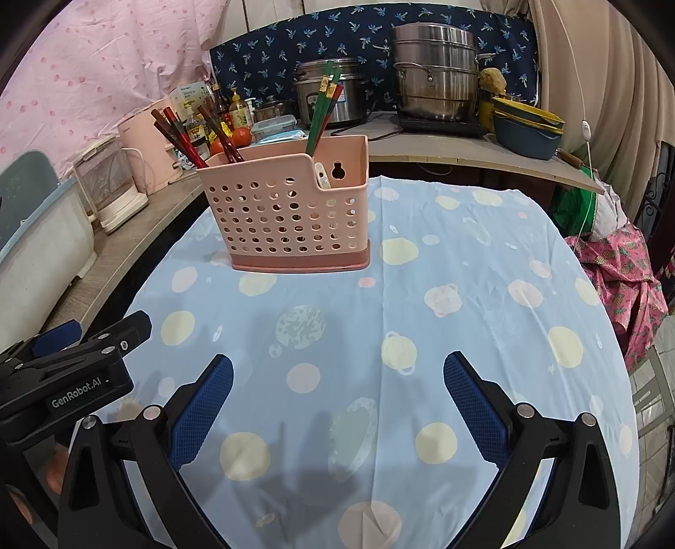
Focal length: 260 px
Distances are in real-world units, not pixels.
Distance (pixel column 292, row 494, pixel column 389, row 126): 92.6 centimetres
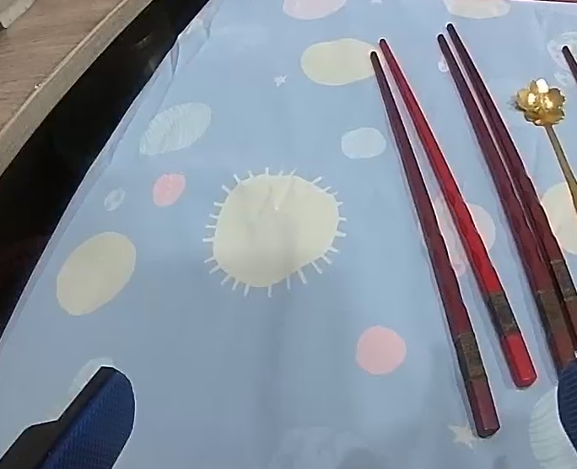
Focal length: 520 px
Distance (pixel column 196, row 303, pixel column 152, row 411): 5.2 centimetres
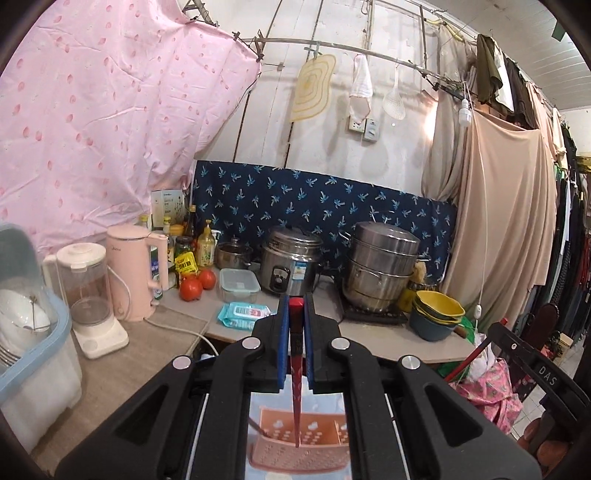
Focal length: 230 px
Distance (pixel column 103, row 215, pixel column 422, row 182): 152.2 centimetres
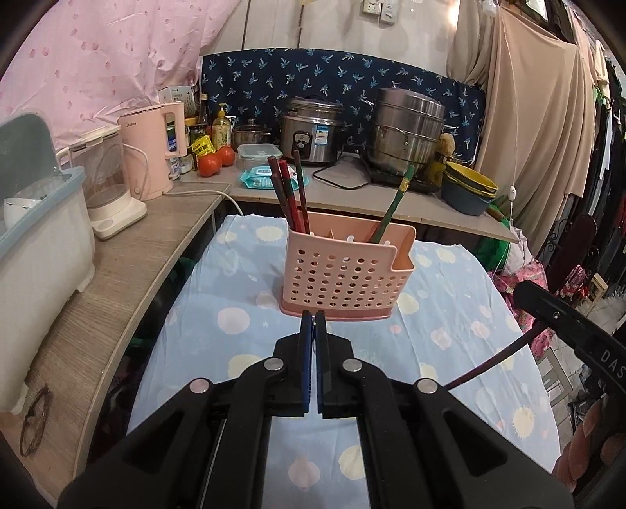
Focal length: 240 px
Distance (pixel column 371, row 166, pixel column 141, row 220): 79.8 centimetres
